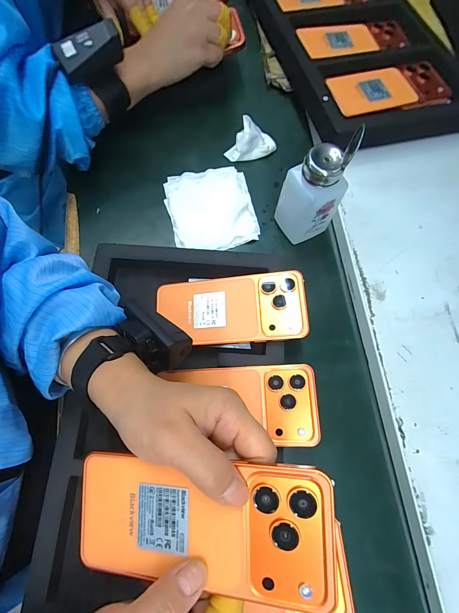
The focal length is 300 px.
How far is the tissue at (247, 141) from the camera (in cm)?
40.3
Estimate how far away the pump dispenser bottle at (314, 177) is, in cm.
33.5
